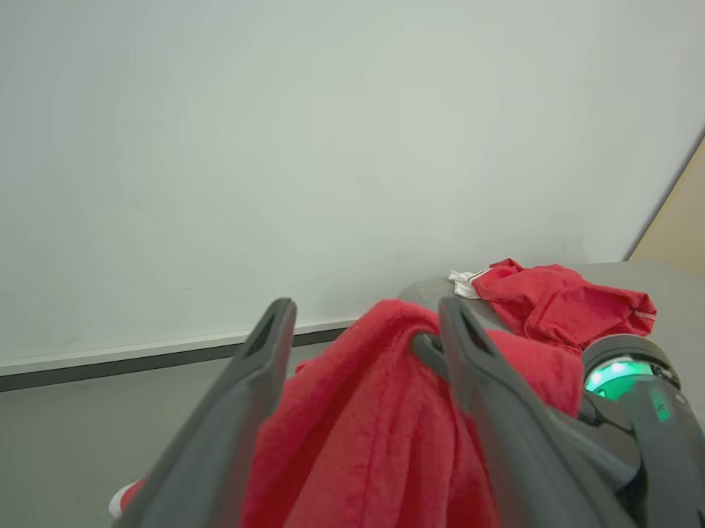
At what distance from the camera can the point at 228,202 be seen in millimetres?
674

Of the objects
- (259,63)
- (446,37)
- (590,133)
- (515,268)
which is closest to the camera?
(259,63)

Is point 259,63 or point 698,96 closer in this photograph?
point 259,63

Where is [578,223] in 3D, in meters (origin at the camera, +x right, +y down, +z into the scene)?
(0.804, -0.146, 1.249)

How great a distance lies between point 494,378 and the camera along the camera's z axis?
0.074m

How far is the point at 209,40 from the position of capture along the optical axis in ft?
1.777

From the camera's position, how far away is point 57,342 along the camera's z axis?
2.155 ft

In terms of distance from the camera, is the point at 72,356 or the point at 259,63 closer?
the point at 259,63

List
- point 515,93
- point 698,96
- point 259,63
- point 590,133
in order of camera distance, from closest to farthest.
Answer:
point 259,63 → point 515,93 → point 590,133 → point 698,96

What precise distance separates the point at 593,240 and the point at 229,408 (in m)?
1.615

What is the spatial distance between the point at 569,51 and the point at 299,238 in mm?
787

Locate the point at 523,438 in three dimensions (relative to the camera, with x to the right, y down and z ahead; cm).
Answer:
(3.1, 3.2, 6.2)

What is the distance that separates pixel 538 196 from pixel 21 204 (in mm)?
1199

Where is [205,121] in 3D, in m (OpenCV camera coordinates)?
(-0.238, -0.234, 0.593)

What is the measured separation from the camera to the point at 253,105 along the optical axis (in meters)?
0.614

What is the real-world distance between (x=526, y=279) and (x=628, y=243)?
4.396ft

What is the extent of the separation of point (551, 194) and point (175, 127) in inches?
41.05

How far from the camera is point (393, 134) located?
0.754 m

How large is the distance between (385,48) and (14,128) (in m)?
0.594

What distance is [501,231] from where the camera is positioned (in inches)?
42.52

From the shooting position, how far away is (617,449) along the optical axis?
12.2cm

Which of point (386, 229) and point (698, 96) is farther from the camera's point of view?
point (698, 96)

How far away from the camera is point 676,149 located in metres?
1.312
